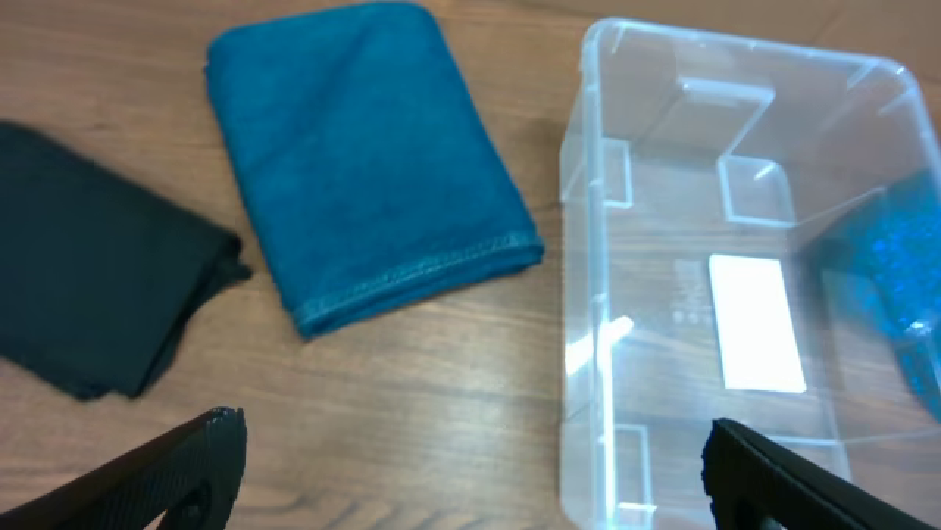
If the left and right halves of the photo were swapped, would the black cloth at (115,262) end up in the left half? No.
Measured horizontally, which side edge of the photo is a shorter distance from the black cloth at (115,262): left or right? Left.
